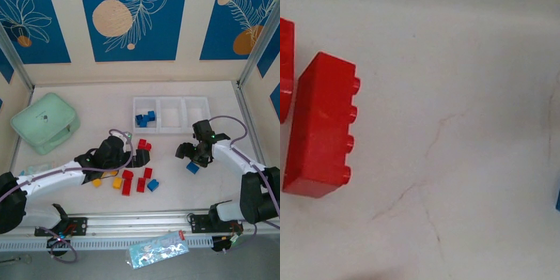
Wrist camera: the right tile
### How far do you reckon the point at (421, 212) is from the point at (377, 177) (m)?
0.03 meters

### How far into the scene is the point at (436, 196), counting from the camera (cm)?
26 centimeters

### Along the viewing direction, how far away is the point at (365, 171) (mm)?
237 millimeters

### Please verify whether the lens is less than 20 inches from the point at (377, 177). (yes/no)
Yes

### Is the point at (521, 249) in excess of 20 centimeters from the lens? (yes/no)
Yes

